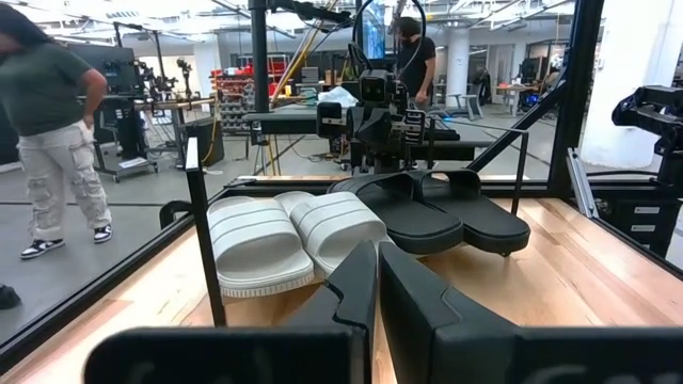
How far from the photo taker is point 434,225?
17.03 inches

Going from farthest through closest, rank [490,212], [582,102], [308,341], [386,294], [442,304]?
[582,102] → [490,212] → [386,294] → [442,304] → [308,341]

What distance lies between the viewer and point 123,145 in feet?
11.671

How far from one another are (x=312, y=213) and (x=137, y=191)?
2851mm

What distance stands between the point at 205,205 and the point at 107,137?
3.942 m

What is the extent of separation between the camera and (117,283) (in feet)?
1.539

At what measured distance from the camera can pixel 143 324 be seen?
1.286 ft

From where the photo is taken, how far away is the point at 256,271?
1.152 ft

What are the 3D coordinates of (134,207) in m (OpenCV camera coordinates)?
(-1.527, 0.089, 2.502)

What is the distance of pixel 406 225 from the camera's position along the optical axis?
43.0 centimetres

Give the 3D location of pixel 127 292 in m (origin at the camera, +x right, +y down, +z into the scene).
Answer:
(-0.286, 0.128, 0.451)

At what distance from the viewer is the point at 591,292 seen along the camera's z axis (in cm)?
44.4

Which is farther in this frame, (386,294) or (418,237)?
(418,237)

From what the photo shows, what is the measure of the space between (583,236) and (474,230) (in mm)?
263

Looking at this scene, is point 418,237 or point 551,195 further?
point 551,195

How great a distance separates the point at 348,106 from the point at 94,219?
85.35 inches

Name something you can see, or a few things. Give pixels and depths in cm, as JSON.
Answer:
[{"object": "slides", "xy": [319, 230], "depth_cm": 36.5}]

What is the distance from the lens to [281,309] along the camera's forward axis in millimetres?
395
